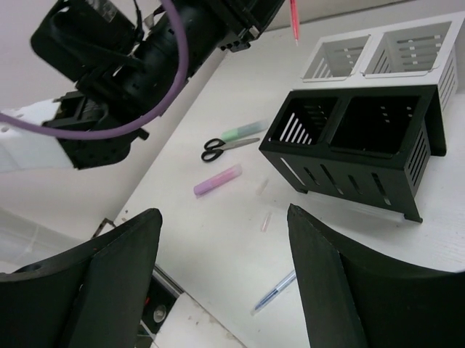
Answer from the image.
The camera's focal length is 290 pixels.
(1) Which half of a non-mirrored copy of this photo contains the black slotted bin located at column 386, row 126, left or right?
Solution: Right.
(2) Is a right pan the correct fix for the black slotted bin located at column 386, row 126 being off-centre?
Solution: Yes.
